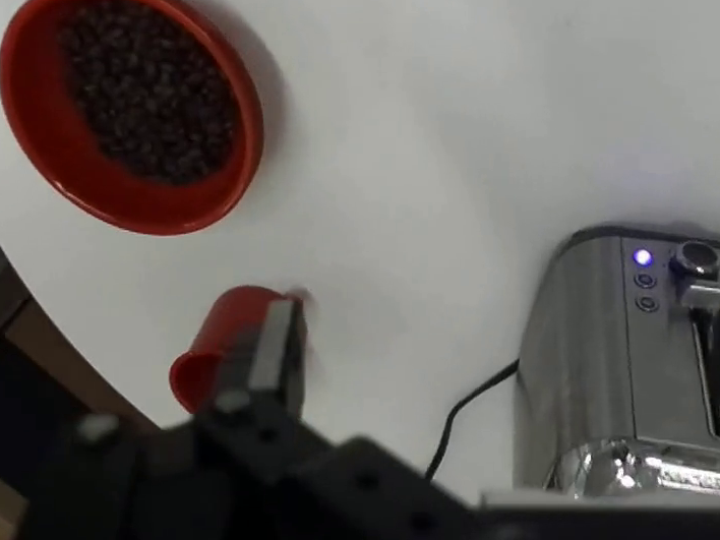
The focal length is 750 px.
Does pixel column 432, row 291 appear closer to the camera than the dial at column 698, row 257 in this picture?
No
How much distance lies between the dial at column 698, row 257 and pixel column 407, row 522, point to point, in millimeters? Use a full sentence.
Taking depth into account, the dial at column 698, row 257 and pixel column 407, row 522 are 390mm apart.
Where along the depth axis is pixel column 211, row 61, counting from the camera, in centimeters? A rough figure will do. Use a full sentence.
Measured from the camera, pixel column 211, row 61 is 44cm away.
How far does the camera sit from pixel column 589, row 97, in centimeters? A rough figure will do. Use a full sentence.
From where the picture was taken, pixel column 589, row 97 is about 43cm away.
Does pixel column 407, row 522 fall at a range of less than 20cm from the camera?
Yes
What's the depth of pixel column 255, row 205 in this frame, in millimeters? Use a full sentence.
Pixel column 255, row 205 appears at a camera distance of 545mm.
